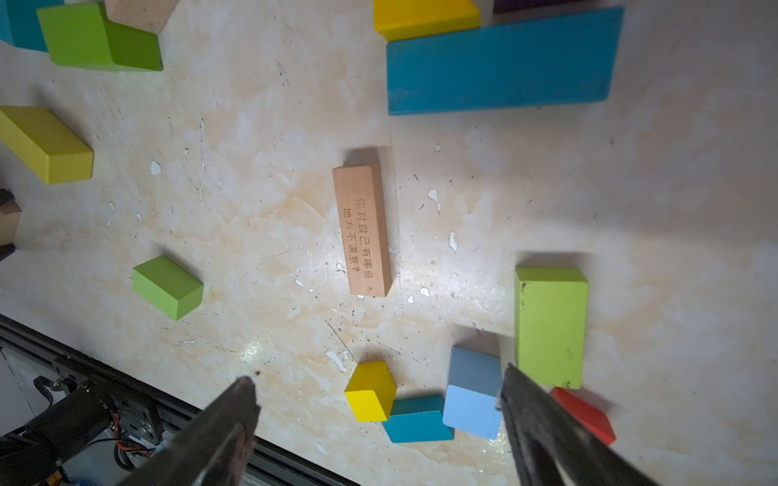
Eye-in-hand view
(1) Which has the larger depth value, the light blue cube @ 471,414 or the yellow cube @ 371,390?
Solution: The yellow cube.
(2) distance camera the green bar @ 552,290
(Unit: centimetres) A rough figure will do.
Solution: 14 cm.
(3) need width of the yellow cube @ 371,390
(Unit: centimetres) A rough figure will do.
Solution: 4 cm.
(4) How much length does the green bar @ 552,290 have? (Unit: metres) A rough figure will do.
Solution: 0.06 m.
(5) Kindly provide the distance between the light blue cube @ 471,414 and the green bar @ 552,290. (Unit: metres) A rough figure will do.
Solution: 0.08 m.
